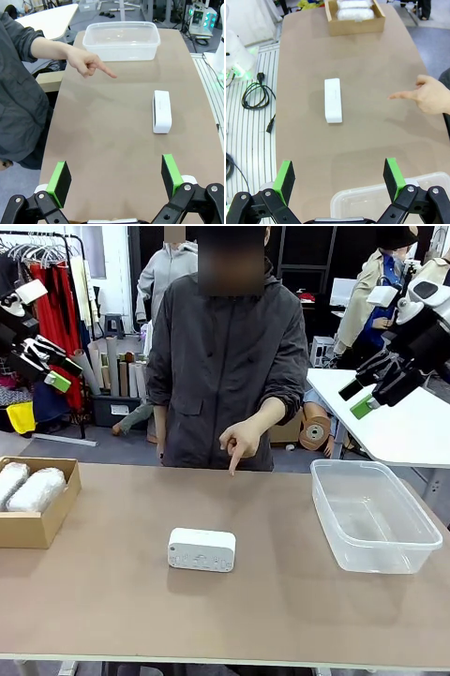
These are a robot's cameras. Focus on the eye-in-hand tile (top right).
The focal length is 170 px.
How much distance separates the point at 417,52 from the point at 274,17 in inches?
79.56

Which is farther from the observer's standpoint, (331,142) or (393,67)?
(393,67)

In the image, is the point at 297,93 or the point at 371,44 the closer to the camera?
the point at 297,93

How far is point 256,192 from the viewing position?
0.598m

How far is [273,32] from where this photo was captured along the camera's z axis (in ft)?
6.126

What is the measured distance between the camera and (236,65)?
743 millimetres

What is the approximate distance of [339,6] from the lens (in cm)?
68.6

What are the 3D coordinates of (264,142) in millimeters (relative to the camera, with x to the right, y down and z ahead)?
(-314, 132, 677)

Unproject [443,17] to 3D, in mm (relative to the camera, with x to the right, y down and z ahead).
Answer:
(1722, -1549, 2090)

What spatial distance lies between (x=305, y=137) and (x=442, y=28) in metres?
2.561

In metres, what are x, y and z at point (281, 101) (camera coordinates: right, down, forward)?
(-0.205, -0.039, 0.595)

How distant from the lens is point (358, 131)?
0.538 meters

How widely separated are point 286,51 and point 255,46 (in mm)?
1567

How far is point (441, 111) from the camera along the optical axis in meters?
0.367

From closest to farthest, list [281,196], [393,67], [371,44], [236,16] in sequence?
1. [281,196]
2. [393,67]
3. [371,44]
4. [236,16]

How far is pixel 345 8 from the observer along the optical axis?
2.245 feet

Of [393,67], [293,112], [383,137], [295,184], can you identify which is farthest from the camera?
[393,67]

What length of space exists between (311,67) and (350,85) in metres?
0.173

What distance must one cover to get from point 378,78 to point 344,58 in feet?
0.510

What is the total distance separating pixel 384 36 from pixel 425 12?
1963 millimetres

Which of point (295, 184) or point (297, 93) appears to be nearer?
point (295, 184)

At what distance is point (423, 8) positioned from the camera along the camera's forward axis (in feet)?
6.229

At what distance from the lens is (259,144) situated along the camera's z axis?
67.6cm
